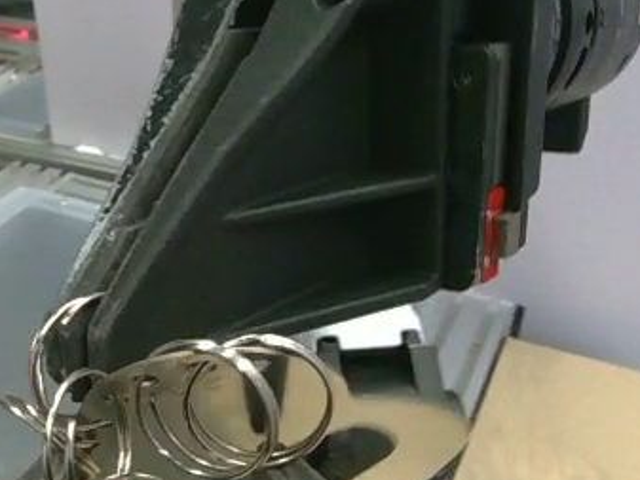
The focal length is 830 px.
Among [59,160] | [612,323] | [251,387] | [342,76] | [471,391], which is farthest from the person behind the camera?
[59,160]

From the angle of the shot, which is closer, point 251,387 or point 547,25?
point 251,387

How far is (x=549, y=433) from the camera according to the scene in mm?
635

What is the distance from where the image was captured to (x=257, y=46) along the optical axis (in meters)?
0.149

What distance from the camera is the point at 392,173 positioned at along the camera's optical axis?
171 mm

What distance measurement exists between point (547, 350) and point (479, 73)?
593mm

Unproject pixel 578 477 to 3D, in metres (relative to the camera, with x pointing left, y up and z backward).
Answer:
(-0.176, -0.166, -0.601)

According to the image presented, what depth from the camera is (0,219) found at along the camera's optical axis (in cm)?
85.4

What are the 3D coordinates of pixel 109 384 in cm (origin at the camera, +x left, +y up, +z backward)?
(3.3, -2.3, -12.7)

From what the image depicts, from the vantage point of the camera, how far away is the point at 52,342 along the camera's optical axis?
0.432 ft

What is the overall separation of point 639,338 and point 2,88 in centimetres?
100.5

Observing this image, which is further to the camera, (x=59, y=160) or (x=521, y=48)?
(x=59, y=160)

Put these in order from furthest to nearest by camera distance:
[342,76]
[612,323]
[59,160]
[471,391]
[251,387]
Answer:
[59,160]
[612,323]
[471,391]
[342,76]
[251,387]

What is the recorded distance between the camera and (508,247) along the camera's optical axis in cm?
18.1

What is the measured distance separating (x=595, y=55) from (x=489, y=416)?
18.07 inches

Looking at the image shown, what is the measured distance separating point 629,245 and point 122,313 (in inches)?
24.54

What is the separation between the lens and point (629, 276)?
0.702 meters

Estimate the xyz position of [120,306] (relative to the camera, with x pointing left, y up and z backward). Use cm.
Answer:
(3.2, -1.1, -12.8)

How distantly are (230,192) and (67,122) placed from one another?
97.1 cm

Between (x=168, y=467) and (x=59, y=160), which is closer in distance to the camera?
(x=168, y=467)

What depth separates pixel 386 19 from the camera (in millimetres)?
165

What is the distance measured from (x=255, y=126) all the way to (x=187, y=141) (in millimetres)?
13

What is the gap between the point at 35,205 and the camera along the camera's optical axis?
88.6 centimetres
